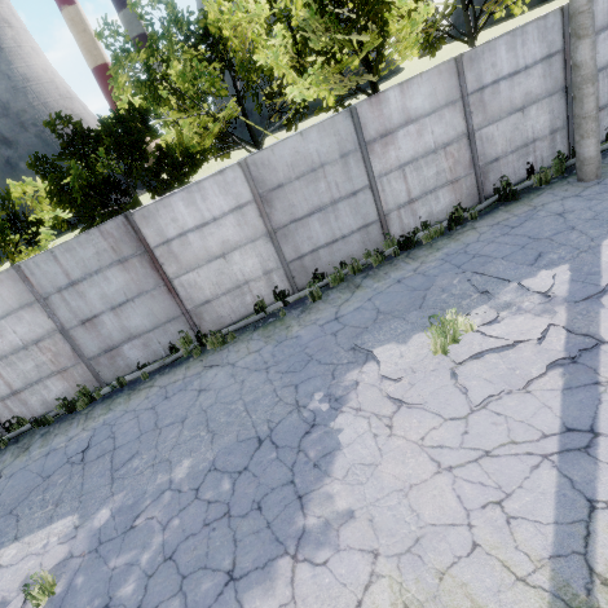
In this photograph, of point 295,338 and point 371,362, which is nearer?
point 371,362

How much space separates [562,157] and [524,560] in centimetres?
1121

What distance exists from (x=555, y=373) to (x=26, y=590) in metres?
7.91

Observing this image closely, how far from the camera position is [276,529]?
5234mm

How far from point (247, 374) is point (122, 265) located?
13.8 feet

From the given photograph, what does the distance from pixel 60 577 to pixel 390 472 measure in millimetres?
5126

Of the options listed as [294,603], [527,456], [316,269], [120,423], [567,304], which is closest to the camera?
[294,603]

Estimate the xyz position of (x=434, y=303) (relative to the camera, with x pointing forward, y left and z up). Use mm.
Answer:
(8590, -2595, -19)

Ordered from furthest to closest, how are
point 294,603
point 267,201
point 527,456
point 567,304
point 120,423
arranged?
1. point 267,201
2. point 120,423
3. point 567,304
4. point 527,456
5. point 294,603

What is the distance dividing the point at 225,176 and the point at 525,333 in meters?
6.98

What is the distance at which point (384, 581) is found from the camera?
14.0 feet

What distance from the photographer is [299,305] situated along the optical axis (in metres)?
10.7

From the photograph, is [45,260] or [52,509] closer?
[52,509]

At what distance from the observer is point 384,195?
11281mm

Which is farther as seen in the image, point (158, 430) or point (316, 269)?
point (316, 269)

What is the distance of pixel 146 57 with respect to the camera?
1341 cm

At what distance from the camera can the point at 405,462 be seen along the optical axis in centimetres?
549

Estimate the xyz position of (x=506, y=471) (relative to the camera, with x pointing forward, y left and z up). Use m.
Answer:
(4.92, -2.36, -1.98)

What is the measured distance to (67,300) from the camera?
9788 mm

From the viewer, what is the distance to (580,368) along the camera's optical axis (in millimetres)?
5903

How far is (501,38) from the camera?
10765 mm

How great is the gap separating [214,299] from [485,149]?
8.27 metres

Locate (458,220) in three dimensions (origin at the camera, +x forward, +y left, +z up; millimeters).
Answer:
(11388, -4026, 2152)
